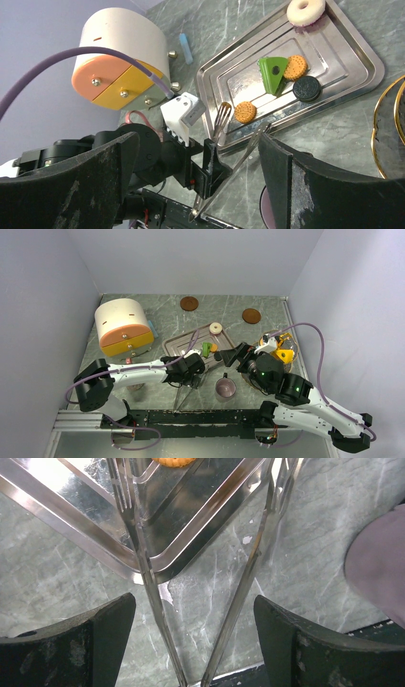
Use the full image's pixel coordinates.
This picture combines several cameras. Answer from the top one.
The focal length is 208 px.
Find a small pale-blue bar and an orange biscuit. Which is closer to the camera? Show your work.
Small pale-blue bar: pixel (185, 48), depth ≈ 63.2 cm
Orange biscuit: pixel (245, 112), depth ≈ 43.9 cm
Comparison: 43.9 < 63.2
Closer to the camera: orange biscuit
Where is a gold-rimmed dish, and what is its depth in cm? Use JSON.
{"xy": [387, 138], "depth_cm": 29.1}
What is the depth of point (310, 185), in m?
0.076
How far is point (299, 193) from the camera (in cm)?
8.5
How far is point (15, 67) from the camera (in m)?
0.604
